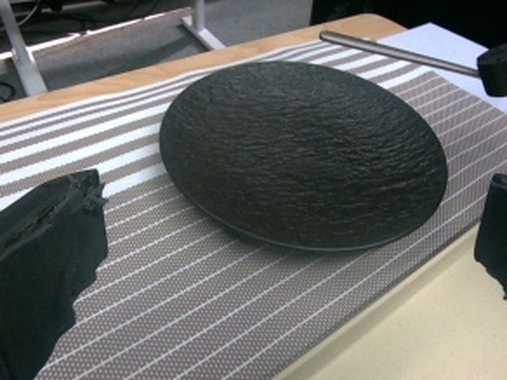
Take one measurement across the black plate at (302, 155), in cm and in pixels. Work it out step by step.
Real size: about 20.1 cm
Opposite edges: (160, 132), (444, 179)
Size in the image = sqrt((444 - 160)^2 + (179 - 132)^2) = 288 px
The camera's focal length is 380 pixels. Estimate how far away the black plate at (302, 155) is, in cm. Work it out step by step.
Distance from the camera = focal length * real size / size in the image = 380 * 20.1 / 288 = 26.5 cm
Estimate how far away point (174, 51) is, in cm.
166.6
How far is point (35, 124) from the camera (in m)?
0.313
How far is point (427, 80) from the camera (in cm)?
39.7
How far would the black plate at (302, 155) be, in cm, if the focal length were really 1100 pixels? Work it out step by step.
Distance from the camera = focal length * real size / size in the image = 1100 * 20.1 / 288 = 76.8 cm
